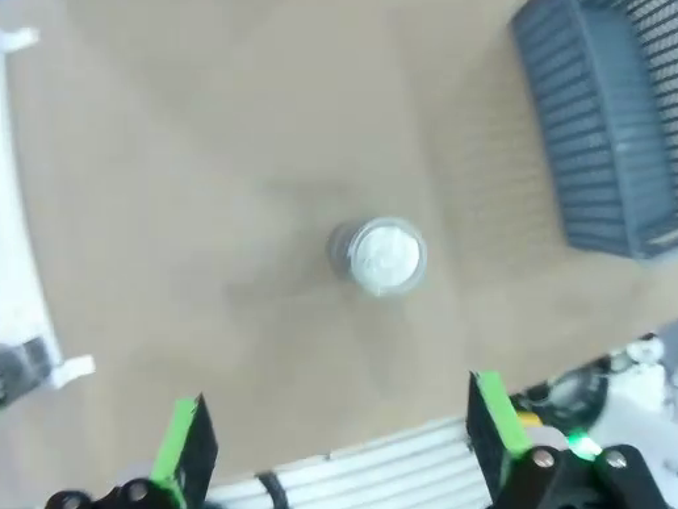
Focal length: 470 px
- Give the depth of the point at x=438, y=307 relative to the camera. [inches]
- I'd say 19.0 in.
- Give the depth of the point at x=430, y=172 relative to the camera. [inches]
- I'd say 18.6 in.
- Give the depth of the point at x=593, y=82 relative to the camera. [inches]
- I'd say 14.7 in.
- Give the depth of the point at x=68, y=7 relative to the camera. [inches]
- I'd say 15.9 in.
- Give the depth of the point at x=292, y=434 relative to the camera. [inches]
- I'd say 18.5 in.
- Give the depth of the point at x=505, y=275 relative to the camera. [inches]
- I'd say 19.4 in.
